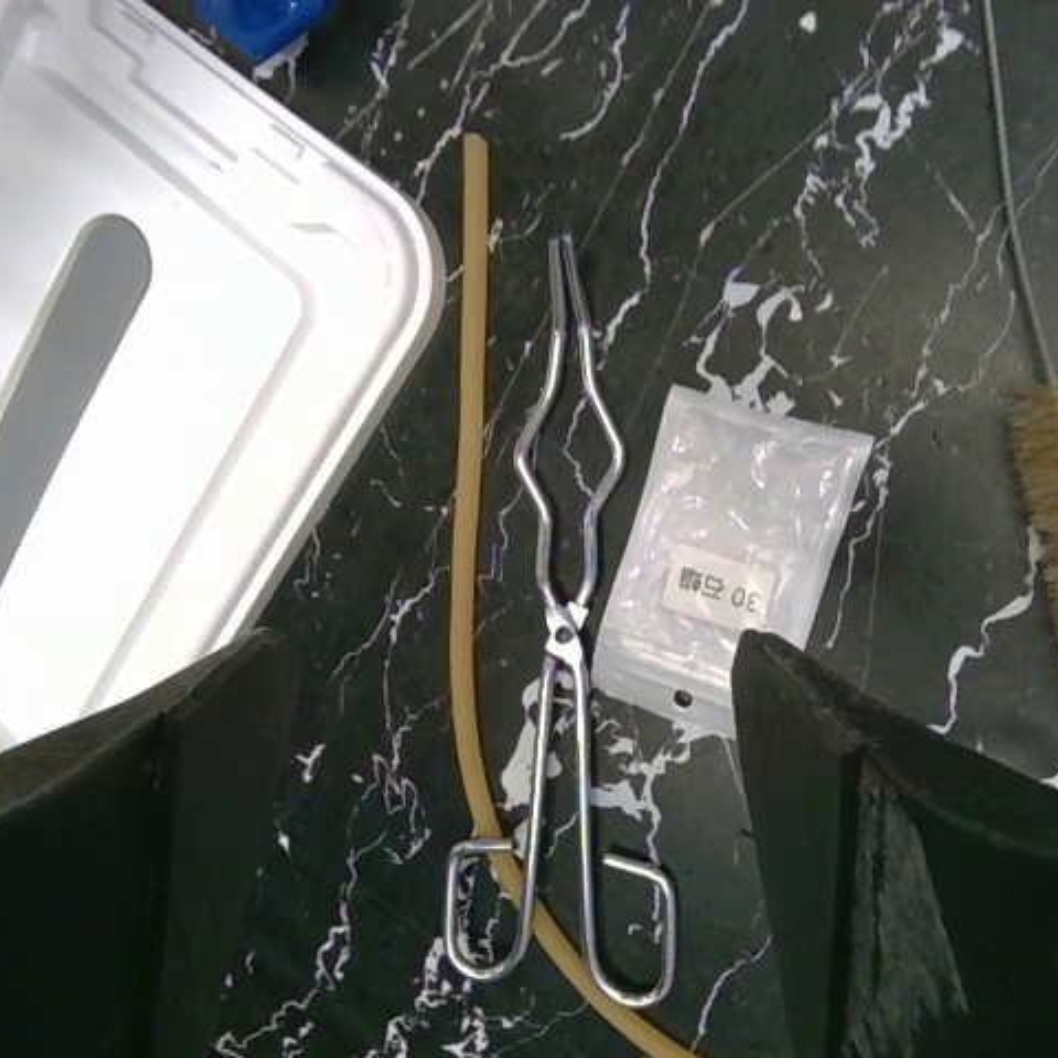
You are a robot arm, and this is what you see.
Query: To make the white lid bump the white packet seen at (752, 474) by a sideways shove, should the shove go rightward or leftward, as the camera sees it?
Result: rightward
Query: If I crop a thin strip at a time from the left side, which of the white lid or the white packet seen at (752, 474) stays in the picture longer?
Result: the white packet
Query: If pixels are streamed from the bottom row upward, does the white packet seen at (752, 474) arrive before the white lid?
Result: yes
